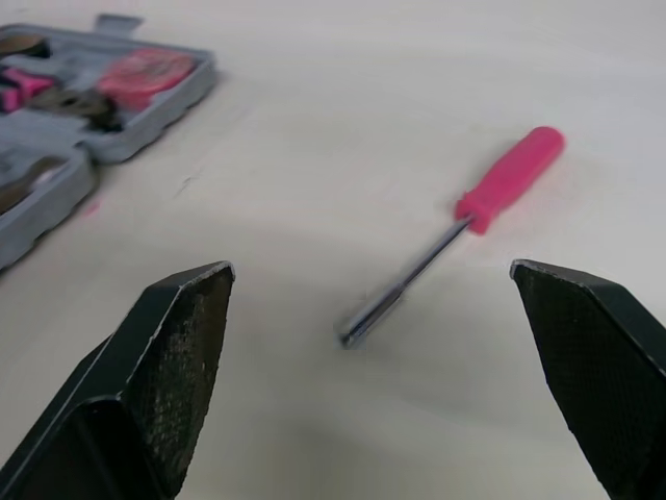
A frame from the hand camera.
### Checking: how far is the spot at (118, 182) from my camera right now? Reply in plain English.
From the lens, the spot at (118, 182) is about 22 cm away.

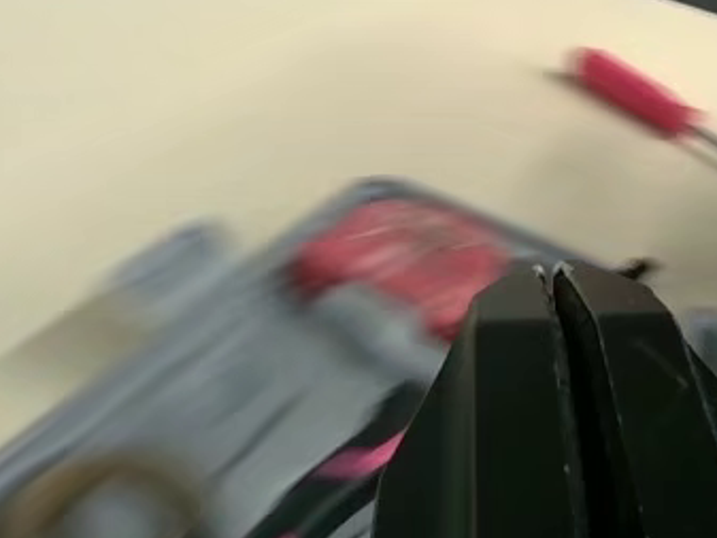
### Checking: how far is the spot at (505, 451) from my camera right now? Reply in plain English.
From the lens, the spot at (505, 451) is about 6 cm away.

